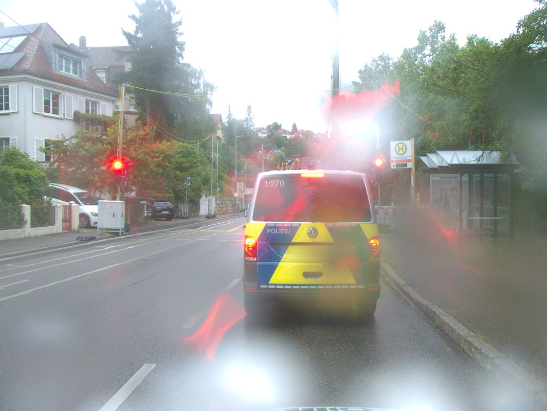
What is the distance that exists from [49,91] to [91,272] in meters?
27.7

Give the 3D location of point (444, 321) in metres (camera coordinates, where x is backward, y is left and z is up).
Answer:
(-6.80, -2.13, -1.37)

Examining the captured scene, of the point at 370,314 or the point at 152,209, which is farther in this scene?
the point at 152,209

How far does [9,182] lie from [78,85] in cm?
2056

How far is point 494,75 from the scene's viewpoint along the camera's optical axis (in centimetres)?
1260

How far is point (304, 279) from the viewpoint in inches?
273

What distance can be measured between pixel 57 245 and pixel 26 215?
108 inches

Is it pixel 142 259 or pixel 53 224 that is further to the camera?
pixel 53 224

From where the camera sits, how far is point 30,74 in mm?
33978

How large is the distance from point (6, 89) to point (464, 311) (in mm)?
34560

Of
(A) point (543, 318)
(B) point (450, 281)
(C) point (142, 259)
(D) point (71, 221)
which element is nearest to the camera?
(A) point (543, 318)

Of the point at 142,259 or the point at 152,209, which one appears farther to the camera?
the point at 152,209

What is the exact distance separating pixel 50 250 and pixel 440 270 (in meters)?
11.3

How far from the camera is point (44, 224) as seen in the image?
854 inches

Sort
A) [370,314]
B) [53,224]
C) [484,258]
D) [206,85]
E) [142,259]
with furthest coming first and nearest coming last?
[206,85]
[53,224]
[142,259]
[484,258]
[370,314]

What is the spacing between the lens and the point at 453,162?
15172mm

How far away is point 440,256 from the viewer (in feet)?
46.2

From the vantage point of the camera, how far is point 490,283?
9.74 metres

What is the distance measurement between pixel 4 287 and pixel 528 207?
19.1 metres

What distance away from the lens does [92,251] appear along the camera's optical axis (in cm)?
1663

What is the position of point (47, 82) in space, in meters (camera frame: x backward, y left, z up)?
(-35.52, 14.24, 7.38)

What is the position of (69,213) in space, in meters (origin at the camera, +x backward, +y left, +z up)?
(-27.07, 9.81, -0.37)

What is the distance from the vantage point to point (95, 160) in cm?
2898
